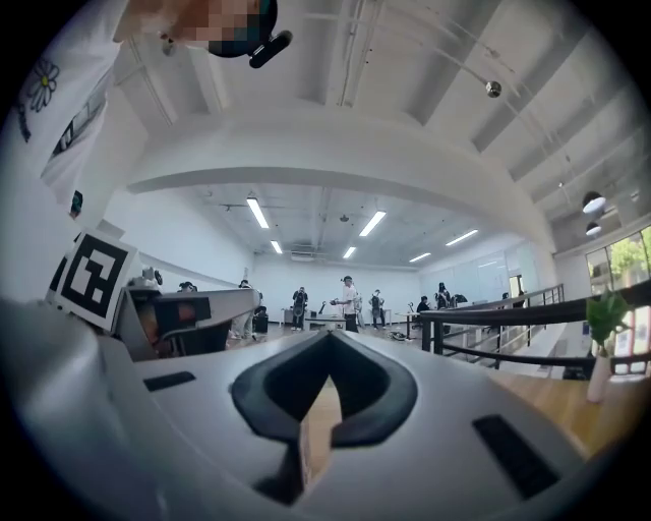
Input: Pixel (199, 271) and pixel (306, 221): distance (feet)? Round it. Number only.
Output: 11
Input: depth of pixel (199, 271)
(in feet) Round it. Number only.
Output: 10
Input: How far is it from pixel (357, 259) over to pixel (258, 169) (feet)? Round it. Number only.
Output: 18
